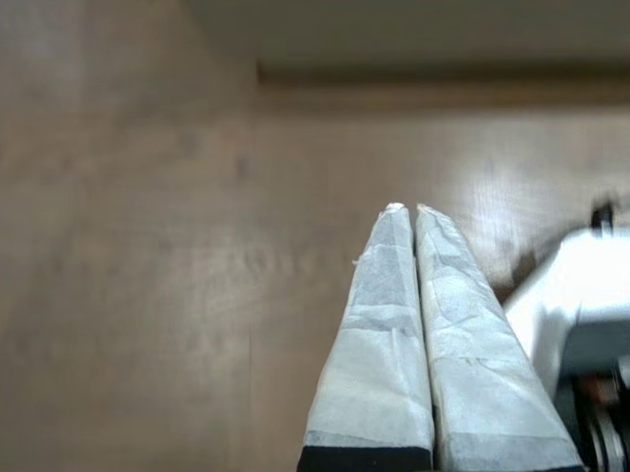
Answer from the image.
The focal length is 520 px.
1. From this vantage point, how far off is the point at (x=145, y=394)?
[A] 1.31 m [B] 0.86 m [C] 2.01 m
[B]
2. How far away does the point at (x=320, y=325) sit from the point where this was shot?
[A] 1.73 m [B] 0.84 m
[B]
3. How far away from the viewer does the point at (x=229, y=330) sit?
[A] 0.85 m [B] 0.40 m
[A]
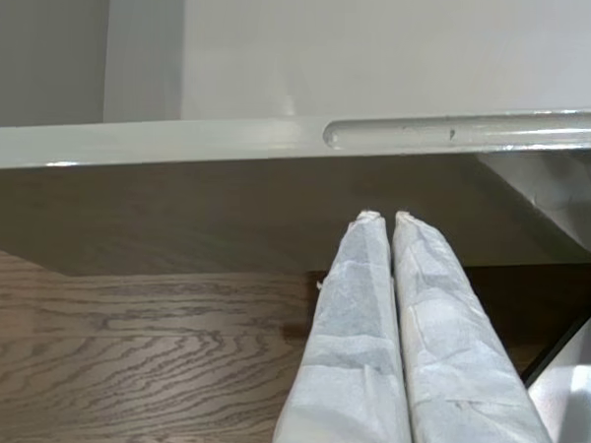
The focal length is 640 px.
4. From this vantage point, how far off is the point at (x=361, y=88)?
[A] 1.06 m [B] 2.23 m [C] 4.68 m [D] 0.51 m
[D]
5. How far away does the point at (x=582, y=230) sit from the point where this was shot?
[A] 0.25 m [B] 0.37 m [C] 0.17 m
[B]
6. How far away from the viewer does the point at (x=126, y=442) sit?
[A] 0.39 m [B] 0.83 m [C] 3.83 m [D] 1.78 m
[B]
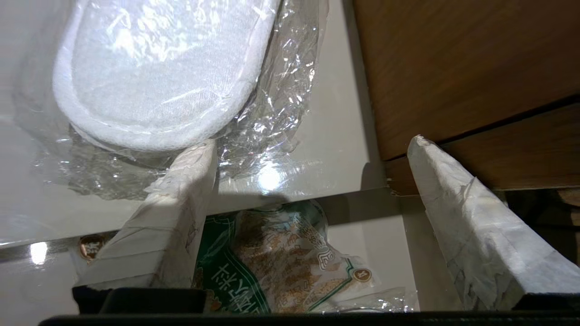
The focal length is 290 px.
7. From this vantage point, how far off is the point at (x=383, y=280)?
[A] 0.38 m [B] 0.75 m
[A]
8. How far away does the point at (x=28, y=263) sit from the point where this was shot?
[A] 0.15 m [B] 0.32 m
[B]
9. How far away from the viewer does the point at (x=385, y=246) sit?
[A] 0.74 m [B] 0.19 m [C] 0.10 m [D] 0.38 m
[D]
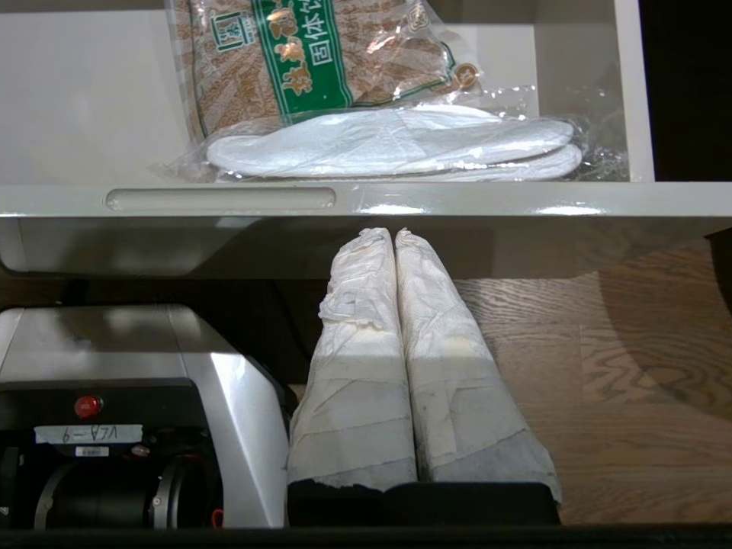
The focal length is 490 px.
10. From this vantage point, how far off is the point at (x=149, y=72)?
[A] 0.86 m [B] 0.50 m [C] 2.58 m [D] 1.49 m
[B]
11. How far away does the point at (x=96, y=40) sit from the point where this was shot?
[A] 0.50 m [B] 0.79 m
[A]
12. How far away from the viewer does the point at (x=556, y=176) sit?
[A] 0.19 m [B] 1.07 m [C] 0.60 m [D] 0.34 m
[D]
